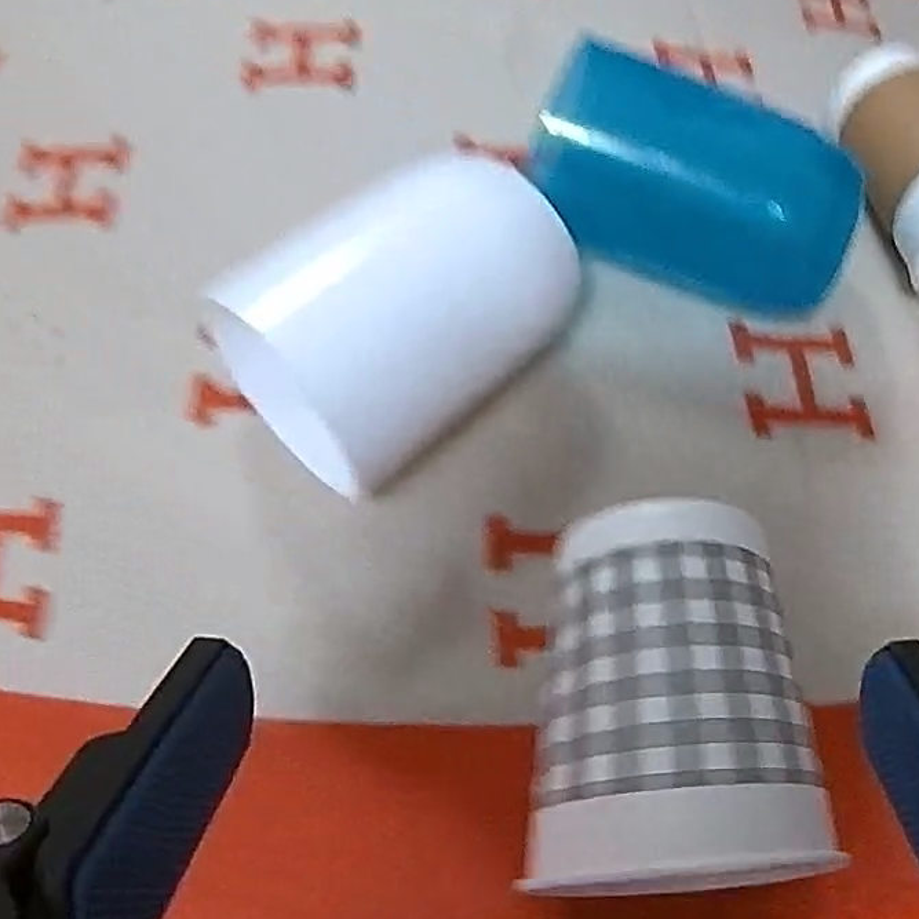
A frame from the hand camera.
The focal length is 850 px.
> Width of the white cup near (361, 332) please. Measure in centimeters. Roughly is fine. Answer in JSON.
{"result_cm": 7}
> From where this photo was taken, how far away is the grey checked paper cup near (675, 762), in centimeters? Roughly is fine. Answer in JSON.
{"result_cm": 15}
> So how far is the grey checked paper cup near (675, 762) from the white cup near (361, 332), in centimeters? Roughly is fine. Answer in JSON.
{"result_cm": 12}
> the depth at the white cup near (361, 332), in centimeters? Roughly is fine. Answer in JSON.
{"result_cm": 20}
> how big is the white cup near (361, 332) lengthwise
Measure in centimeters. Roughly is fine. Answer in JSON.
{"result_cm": 10}
